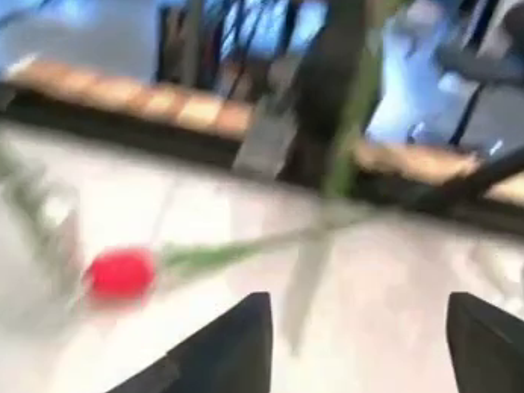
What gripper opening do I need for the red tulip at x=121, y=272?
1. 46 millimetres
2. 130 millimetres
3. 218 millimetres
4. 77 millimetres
1
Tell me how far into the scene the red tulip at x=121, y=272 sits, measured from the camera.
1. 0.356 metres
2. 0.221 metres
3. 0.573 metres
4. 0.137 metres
1
